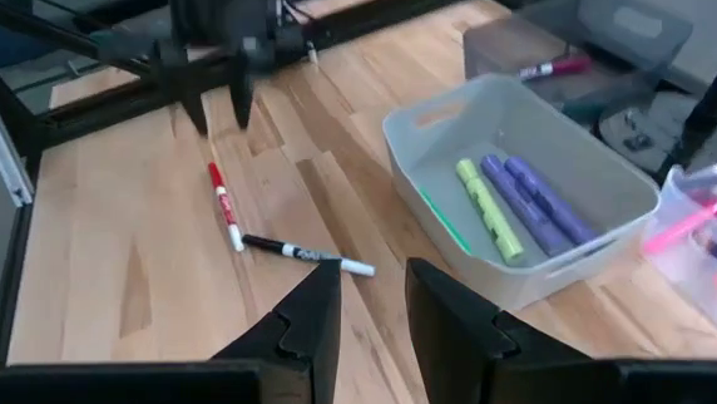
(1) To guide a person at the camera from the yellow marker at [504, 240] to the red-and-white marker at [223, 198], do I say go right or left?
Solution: Left.
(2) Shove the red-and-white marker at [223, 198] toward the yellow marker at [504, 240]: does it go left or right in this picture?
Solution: Right.
